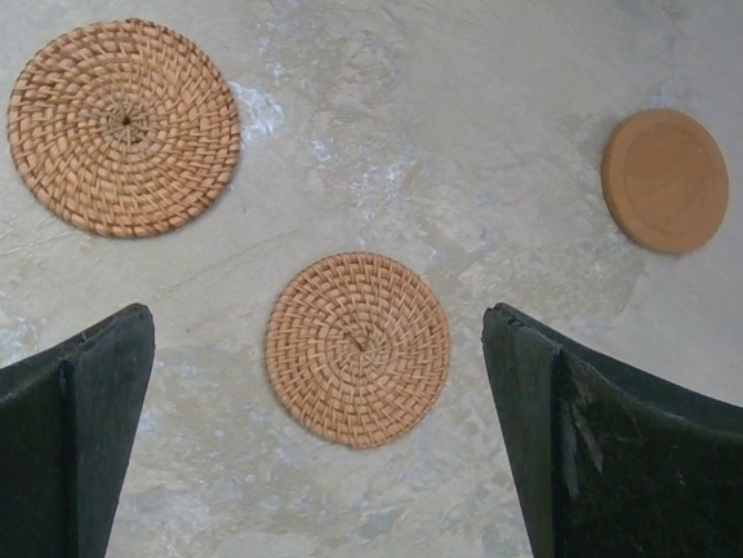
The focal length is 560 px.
In the photo, the wicker coaster located at (125, 134) is found to the left of the gripper.
Projected onto the approach axis, the distance from the fingertips to the wicker coaster located at (125, 134) comes to 5 in.
The lateral shift required before the jaws line up with the plain brown coaster located at (664, 169) is 8 in to the right.
Measured along the approach axis, the fingertips are short of the plain brown coaster located at (664, 169) by 7 in.
